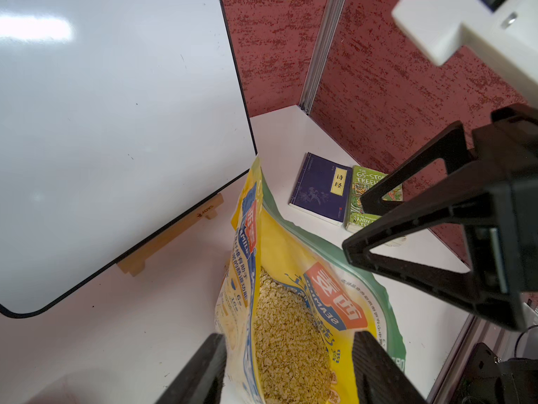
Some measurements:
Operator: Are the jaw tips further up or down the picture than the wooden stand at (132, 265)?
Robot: down
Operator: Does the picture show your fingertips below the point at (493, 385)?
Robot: no
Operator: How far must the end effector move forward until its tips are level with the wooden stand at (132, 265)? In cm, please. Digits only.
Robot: 21.7
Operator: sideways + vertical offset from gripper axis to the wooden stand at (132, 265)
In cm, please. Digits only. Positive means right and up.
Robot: [-23.5, -14.2]
